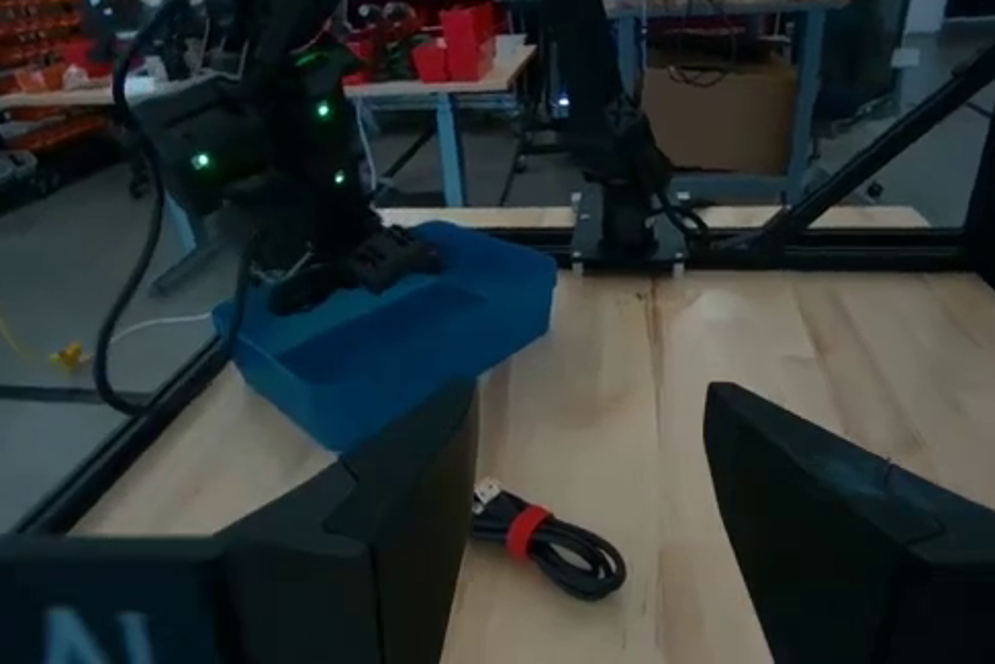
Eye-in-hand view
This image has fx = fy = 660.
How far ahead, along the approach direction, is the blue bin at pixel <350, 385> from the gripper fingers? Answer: Around 32.3cm
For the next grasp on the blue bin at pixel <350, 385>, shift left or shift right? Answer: Left
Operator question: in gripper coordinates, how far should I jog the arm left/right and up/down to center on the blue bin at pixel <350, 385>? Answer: 14.8cm to the left; 15.8cm down
